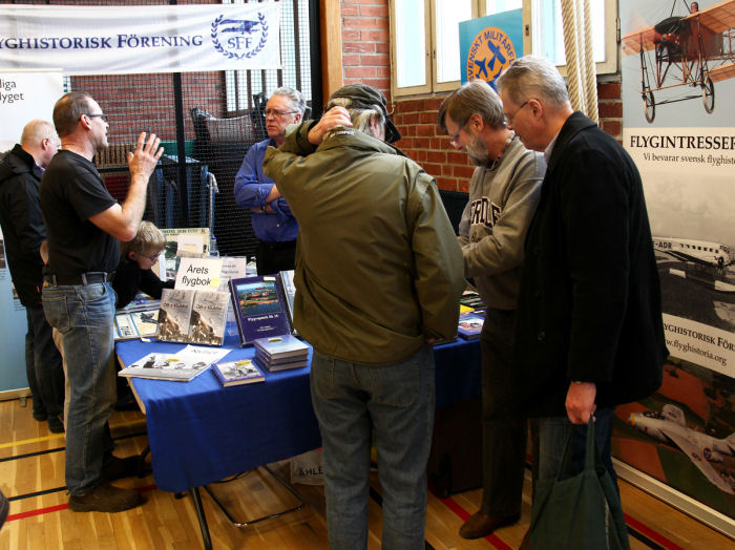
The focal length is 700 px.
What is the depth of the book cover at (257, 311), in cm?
280.1
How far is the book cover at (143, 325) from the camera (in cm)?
311.7
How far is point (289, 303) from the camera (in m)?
2.89
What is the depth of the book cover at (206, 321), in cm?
284.0
